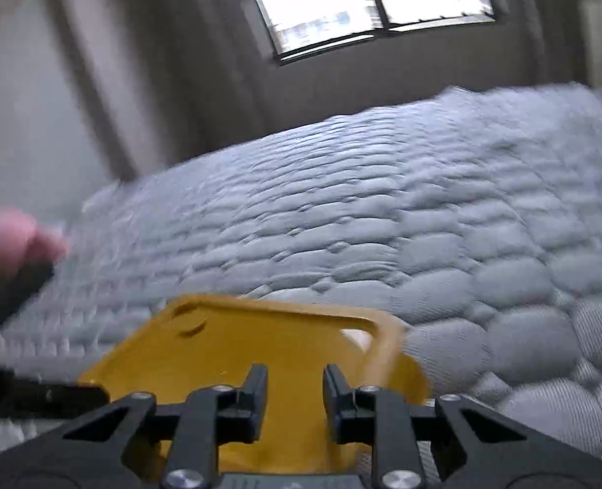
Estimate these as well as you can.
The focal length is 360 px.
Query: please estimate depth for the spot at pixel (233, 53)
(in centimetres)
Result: 193.0 centimetres.
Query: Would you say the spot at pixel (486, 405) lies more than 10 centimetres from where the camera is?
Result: Yes.
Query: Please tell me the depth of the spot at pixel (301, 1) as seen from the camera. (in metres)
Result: 1.790 metres.
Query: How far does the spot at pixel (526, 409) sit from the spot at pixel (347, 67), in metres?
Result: 2.008 metres.
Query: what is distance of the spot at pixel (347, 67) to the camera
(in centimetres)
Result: 186.5 centimetres.
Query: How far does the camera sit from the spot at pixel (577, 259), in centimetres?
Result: 26.9 centimetres.
